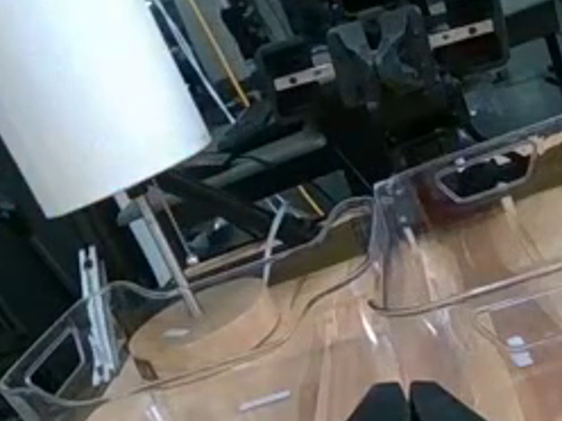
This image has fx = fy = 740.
Question: Less than 2000 millimetres between the lens and the spot at column 542, row 1?
Answer: yes

Question: Give an estimate of the distance between the spot at column 316, row 127 and the spot at column 554, row 26.
Answer: It comes to 407 millimetres.

Question: does the spot at column 266, row 254 sit further than 1900 millimetres away from the lens
Answer: no

